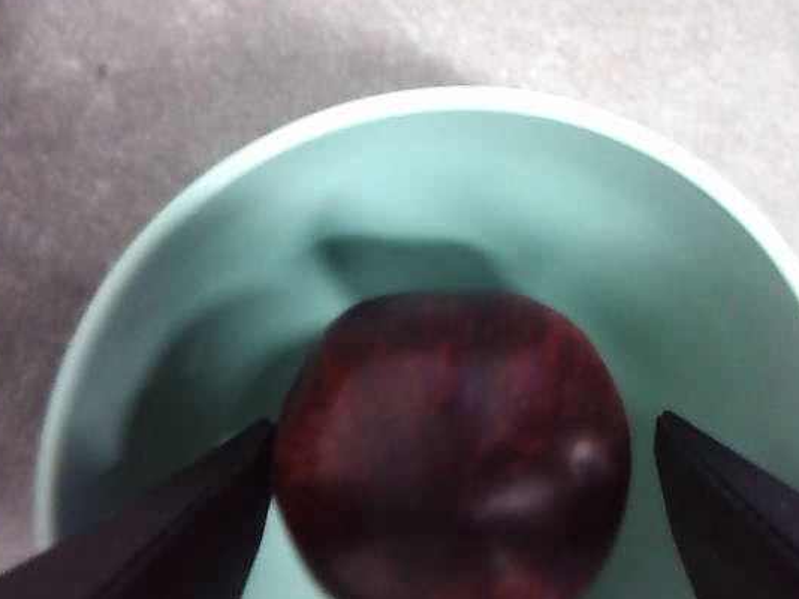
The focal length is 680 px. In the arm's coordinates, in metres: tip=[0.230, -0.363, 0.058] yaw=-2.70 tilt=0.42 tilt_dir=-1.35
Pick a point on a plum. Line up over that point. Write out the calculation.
Plum: at (451, 466)
Spot straight below the gripper: (474, 435)
Error right in the image ≈ -0.006 m
Error up in the image ≈ 0.002 m
Image right, in the arm's axes = (cos(yaw), sin(yaw)) = (cos(-2.70), sin(-2.70)) = (-0.904, -0.427)
Image up, in the arm's axes = (-sin(yaw), cos(yaw)) = (0.427, -0.904)
Move = error right · image right + error up · image up = -0.006 · (-0.904, -0.427) + 0.002 · (0.427, -0.904) = (0.006, 0.001) m
New position = tip + move = (0.230, -0.363) + (0.006, 0.001) = (0.236, -0.362) m
Distance to move = √(0.006² + 0.001²) = 0.006 m
Lined up already (within 0.02 m)? 0.006 < 0.02, so yes
